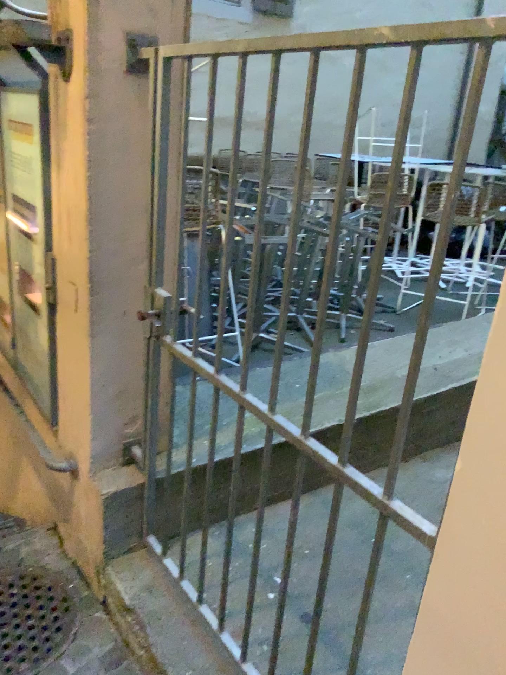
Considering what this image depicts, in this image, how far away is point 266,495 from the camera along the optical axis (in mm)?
2262

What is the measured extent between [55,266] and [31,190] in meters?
0.58

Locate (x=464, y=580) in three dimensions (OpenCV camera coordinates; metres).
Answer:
(0.29, 0.34, 0.76)

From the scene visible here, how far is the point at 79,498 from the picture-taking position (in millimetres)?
2154

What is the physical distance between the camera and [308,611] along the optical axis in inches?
76.1

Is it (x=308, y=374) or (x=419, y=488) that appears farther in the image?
(x=419, y=488)

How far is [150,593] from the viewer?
1952 millimetres

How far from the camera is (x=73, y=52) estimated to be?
64.4 inches

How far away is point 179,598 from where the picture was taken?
191 centimetres

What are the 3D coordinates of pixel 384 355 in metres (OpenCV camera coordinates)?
(0.81, 0.16, 3.38)

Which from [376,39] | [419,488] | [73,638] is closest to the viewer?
[376,39]

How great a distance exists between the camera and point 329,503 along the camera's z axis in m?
1.28

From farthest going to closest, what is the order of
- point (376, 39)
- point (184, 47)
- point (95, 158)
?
1. point (95, 158)
2. point (184, 47)
3. point (376, 39)

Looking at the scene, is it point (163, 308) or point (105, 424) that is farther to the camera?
point (105, 424)

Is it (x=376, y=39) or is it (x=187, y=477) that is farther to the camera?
(x=187, y=477)

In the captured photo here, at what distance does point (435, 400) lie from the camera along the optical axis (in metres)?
3.20

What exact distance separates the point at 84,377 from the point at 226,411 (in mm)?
670

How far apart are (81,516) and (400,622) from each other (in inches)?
48.8

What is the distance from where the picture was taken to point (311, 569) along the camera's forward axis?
6.87 feet

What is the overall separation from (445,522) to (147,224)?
1.43m

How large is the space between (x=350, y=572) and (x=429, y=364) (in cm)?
142

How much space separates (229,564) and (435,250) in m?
1.49

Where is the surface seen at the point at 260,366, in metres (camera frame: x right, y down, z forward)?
(0.05, 0.20, 3.09)
